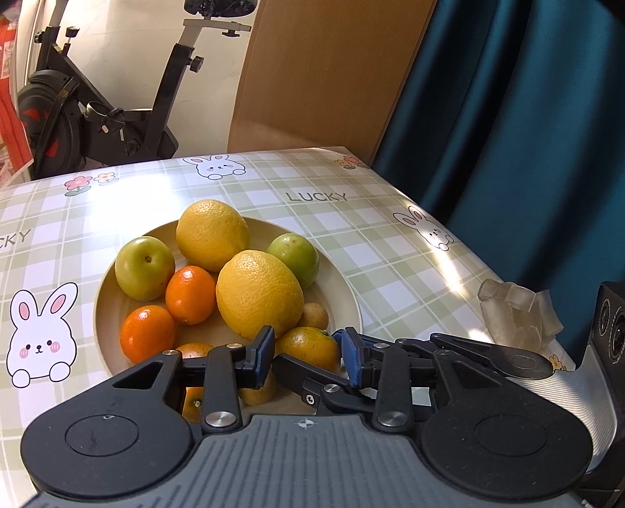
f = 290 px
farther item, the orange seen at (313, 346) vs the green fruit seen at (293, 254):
The green fruit.
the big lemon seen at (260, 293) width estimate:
5.3 cm.
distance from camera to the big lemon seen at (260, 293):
17.3 cm.
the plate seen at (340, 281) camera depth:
24.0 cm.
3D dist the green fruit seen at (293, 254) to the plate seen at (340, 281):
5.0 cm.
